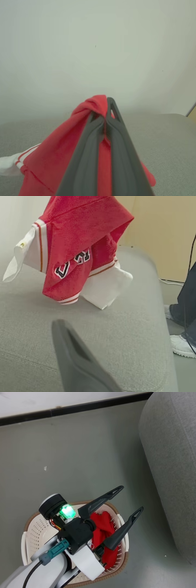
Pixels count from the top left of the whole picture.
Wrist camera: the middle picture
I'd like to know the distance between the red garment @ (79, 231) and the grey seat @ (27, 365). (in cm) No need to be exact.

23

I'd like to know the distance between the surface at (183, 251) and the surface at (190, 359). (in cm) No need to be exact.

85

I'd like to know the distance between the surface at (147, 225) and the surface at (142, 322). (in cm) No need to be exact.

123

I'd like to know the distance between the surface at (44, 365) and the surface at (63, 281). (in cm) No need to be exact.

16

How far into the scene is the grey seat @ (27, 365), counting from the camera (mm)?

389

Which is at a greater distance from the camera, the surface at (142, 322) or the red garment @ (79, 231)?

surface at (142, 322)

